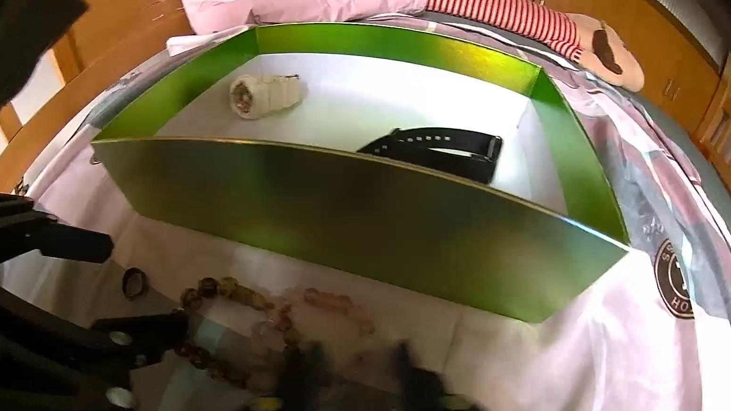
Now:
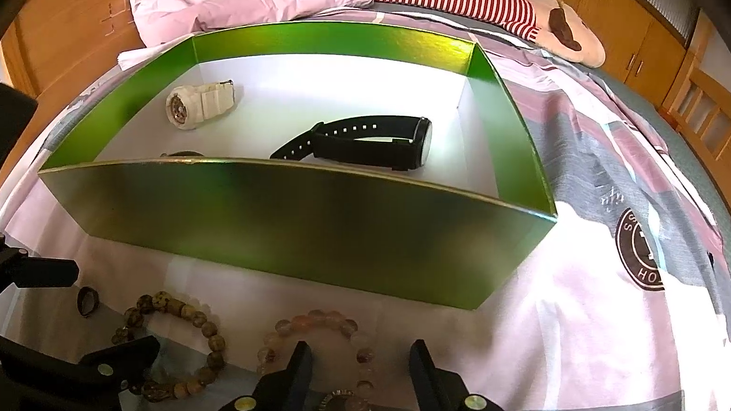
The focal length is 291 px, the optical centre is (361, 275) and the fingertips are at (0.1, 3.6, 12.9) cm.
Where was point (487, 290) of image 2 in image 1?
[554, 307]
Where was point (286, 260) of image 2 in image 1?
[356, 258]
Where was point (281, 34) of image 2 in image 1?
[342, 34]
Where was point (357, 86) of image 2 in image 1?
[418, 95]
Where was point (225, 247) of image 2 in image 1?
[291, 240]
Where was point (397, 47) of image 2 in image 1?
[456, 59]
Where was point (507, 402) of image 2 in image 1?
out of view
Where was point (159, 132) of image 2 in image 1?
[220, 118]
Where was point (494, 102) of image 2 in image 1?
[560, 125]
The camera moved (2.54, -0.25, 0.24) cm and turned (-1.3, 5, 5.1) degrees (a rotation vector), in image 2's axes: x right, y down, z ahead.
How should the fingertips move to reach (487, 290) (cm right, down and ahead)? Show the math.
Same point in image 1: (554, 307)
Lens distortion: too large to triangulate
Depth ≈ 11.5 cm
Right of the camera ≈ 5.4 cm
Down from the camera ≈ 0.6 cm
Offset = (right, down, depth) - fingertips = (5.4, 0.6, 11.5) - (0.1, 3.6, 12.9) = (5.3, -3.0, -1.4) cm
Is that point where the fingertips would close? no
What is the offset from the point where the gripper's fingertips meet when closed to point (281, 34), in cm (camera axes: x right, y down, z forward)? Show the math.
Same point in image 1: (342, 34)
Lens distortion: too large to triangulate
Depth ≈ 18.2 cm
Right of the camera ≈ -7.1 cm
Down from the camera ≈ -21.3 cm
Offset = (right, down, depth) - fingertips = (-7.1, -21.3, 18.2) - (0.1, 3.6, 12.9) = (-7.2, -24.9, 5.3) cm
Is that point where the fingertips would close? no
